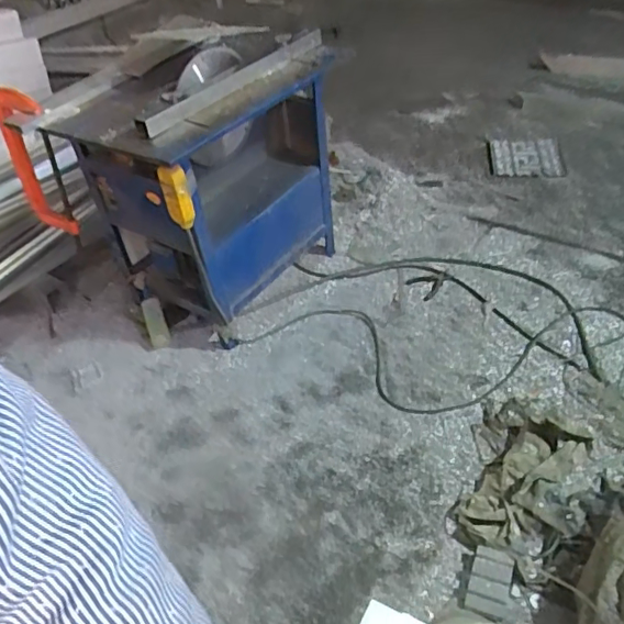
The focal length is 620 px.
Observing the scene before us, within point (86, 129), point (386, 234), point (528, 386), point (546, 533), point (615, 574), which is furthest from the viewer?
point (386, 234)

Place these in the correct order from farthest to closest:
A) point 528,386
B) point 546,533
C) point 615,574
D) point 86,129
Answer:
point 528,386 > point 86,129 > point 546,533 > point 615,574

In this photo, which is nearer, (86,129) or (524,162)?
(86,129)

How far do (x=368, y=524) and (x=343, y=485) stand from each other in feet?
0.345

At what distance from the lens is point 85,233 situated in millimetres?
1671

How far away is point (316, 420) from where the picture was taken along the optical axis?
4.780 feet

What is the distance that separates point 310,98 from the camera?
1.489m

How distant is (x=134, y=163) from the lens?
132.4cm

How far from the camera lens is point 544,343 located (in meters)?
1.559

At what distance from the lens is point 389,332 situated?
1648 mm

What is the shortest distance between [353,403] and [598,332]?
0.659 m

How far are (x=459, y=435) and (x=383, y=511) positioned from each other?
0.252 meters

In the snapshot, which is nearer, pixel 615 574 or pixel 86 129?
pixel 615 574

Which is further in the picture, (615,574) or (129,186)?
(129,186)

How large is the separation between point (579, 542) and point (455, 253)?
875mm

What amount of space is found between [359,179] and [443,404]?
892mm

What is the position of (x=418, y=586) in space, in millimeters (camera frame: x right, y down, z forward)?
(205, 530, 1191)

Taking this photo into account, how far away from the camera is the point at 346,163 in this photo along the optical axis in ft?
6.804

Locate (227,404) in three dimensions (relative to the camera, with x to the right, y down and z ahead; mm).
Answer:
(-208, 229, 1523)

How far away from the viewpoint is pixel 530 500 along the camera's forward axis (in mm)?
1238

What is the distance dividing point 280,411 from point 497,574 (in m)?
0.590

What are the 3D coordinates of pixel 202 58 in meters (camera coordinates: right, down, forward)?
(-0.246, -0.570, 1.387)

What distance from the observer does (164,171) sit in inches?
49.69
